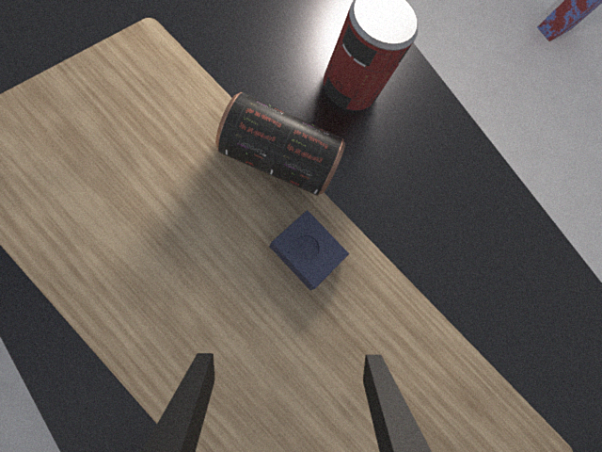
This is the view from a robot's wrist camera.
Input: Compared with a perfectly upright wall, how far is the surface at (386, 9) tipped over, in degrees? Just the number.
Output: 90
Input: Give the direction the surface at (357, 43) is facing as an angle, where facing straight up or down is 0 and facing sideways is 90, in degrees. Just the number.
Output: 90
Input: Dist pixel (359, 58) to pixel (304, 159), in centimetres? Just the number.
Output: 12.3
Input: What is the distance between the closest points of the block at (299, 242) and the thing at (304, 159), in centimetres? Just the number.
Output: 1.9
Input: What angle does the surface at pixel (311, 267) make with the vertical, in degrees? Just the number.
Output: 90
